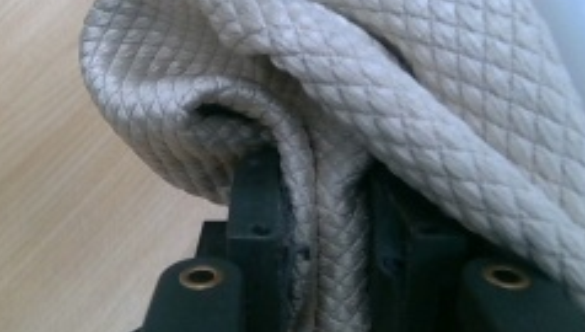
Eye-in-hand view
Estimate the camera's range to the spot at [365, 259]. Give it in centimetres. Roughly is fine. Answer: 10 cm
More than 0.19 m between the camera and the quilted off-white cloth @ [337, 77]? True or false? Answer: False
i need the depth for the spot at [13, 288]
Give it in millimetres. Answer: 163 mm
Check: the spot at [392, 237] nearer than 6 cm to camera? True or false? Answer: False
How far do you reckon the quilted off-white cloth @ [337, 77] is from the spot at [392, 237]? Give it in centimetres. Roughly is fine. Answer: 3 cm
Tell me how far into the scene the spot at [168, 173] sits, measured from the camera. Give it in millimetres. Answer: 107 mm
